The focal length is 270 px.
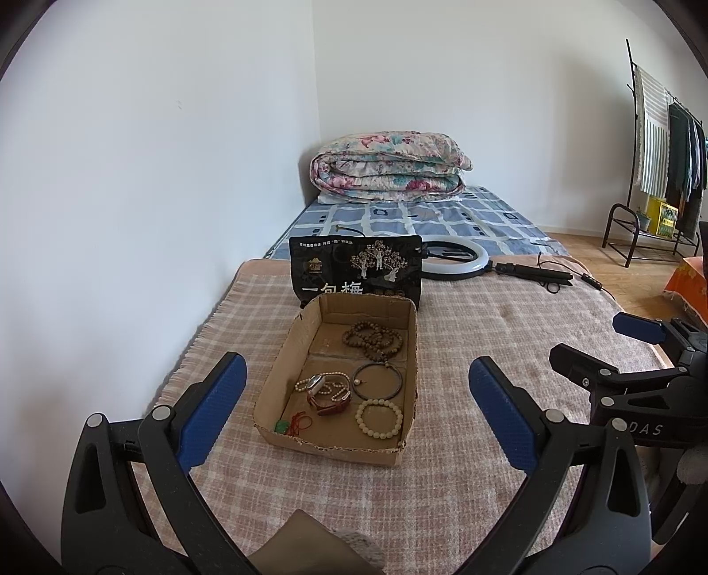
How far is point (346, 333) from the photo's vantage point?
44.4 centimetres

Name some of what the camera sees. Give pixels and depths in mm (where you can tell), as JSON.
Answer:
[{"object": "black printed bag", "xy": [356, 272], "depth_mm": 483}, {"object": "shallow cardboard box", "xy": [283, 354], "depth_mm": 349}, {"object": "folded floral quilt", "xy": [390, 168], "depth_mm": 1150}, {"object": "dark bangle", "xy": [377, 381]}, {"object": "red strap", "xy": [328, 396], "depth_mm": 345}, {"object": "cream bead bracelet", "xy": [379, 418]}]

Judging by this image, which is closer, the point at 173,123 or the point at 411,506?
the point at 411,506

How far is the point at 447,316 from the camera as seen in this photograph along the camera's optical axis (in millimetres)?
480

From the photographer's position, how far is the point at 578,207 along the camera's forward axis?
153.4 centimetres

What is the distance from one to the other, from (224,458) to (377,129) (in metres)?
1.69

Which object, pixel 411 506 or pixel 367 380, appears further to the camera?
pixel 367 380

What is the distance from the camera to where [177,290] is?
0.42 metres

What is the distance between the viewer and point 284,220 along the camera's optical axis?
98.7cm

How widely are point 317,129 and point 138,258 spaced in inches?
55.00

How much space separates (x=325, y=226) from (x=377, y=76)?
1087mm

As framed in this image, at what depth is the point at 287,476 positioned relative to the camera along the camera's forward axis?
9.63 inches

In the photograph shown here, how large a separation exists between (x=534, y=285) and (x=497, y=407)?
0.59 metres

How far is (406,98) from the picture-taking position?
4.462ft

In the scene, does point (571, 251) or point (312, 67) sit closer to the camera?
point (312, 67)

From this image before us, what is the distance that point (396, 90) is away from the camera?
4.389ft

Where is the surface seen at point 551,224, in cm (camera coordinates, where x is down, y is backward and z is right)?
(-41.1, -165.0, 149.1)

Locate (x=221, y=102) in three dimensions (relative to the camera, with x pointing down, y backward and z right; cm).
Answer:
(-41.9, -49.4, -31.7)
